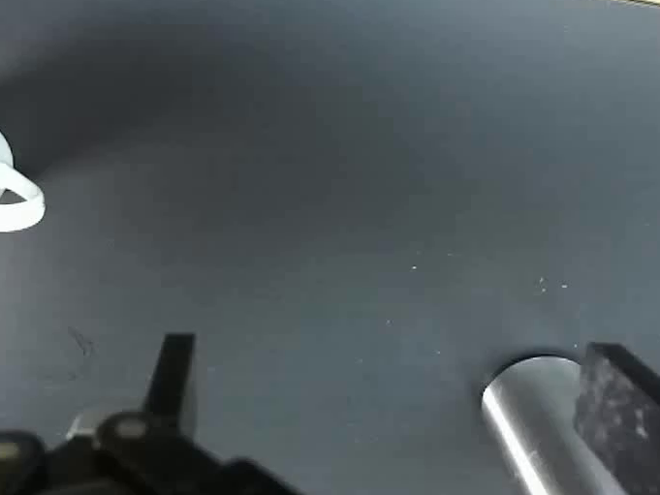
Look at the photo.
### Find the distance between the table located at (312, 222) and the camera.
Its depth is about 0.546 m.

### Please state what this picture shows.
The picture shows a dark grey surface with a partly visible white object with a loop handle, a shiny silver cylindrical object, and parts of a gripper at the lower edge.

### Looking at this photo, what's the depth of pixel (82, 124)?
Somewhere near 0.498 m.

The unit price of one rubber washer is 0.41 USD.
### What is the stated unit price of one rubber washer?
The stated unit price is 0.41 USD.

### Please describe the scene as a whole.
A mostly empty dark grey surface fills the view, with a few small pale specks scattered on it and a shadow towards the upper left. A white object with a loop handle is partly visible at the left edge, and a shiny metallic cylinder lies at the lower right. Dark parts of a gripper appear in the lower corners.

### Estimate how far the point located at (555, 463) lies from pixel (576, 16) in the physical scene.
The distance is about 0.305 m.

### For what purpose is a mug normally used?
A mug is normally used for drinking beverages.

